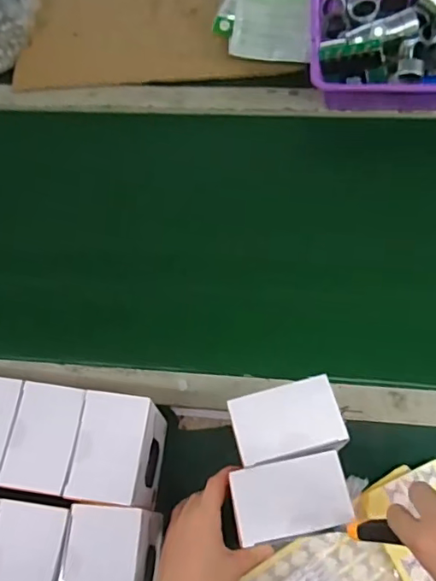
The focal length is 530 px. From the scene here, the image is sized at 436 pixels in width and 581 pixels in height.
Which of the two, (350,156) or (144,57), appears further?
(350,156)

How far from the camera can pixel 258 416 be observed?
488 millimetres

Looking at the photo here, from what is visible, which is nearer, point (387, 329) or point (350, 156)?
point (350, 156)

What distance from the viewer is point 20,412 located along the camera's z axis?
51.1 centimetres

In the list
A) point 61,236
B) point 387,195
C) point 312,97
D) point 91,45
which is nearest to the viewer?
point 312,97

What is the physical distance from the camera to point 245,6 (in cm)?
82.3

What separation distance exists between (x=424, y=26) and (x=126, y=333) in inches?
30.03

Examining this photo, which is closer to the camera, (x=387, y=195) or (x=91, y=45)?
(x=91, y=45)

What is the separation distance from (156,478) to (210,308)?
2.155 ft

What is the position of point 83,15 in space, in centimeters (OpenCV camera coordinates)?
(-22.4, -45.8, 89.4)

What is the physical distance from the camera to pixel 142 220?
3.572 feet

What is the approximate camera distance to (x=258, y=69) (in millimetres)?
816

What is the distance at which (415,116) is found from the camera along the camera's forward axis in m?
0.780

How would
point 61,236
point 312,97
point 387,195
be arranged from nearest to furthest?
point 312,97 → point 61,236 → point 387,195

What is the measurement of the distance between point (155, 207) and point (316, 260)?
15.14 inches

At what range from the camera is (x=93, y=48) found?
87.1 centimetres

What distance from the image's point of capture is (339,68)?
2.366 feet

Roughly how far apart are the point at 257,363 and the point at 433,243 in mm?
467

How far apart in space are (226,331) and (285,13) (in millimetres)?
655

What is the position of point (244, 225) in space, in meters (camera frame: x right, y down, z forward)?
(0.057, -0.141, 1.166)

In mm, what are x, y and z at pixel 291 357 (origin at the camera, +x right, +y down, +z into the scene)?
(177, 160, 1271)

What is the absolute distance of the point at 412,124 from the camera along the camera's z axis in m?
1.030

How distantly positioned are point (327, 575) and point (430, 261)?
0.788 m
